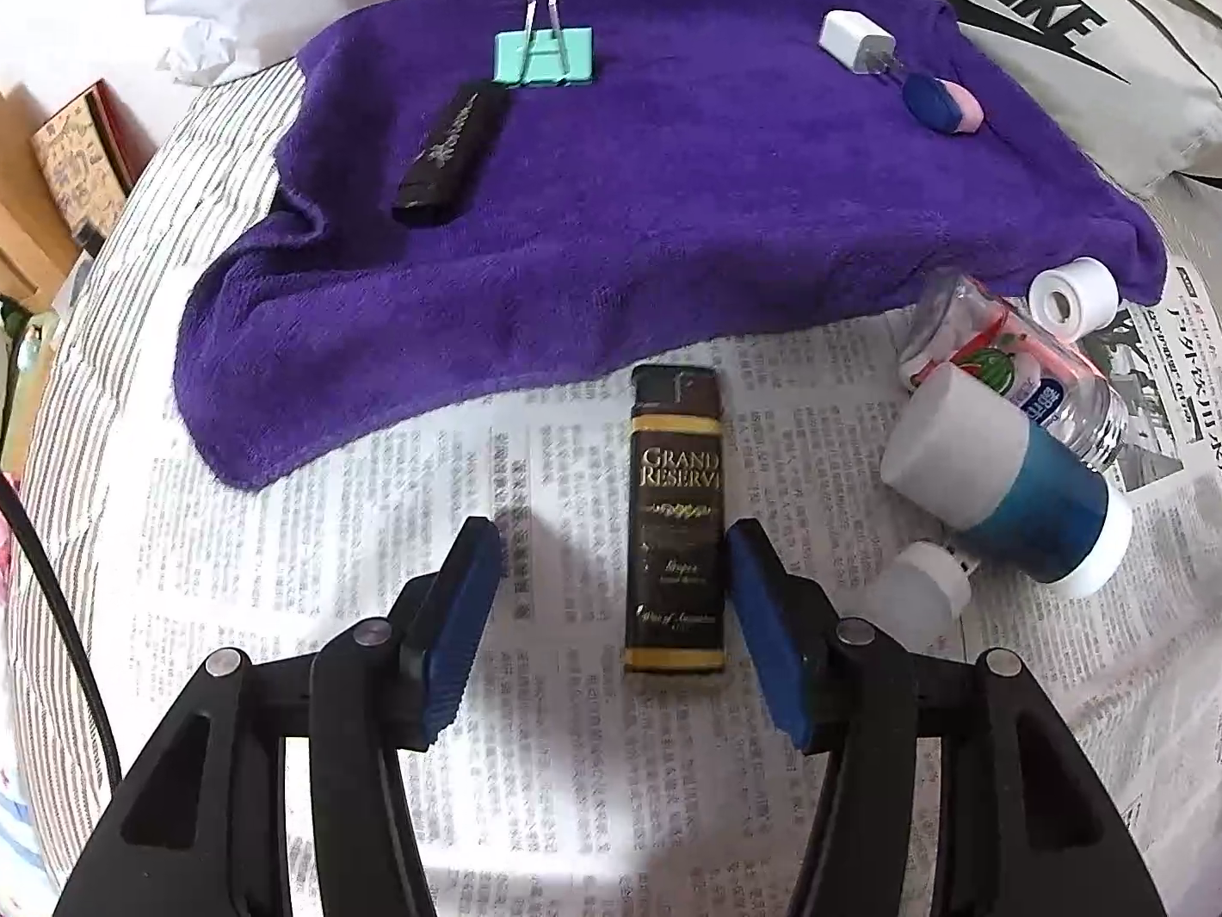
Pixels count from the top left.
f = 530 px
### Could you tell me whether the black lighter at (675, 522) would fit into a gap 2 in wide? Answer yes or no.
yes

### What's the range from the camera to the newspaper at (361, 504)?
About 12.6 cm from the camera.

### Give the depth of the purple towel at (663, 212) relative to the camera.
Depth: 16.3 cm.

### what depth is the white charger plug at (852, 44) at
Around 20.0 cm.

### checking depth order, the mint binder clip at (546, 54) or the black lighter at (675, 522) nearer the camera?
The nearer one is the black lighter.

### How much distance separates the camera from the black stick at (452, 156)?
Looks like 16.3 cm.

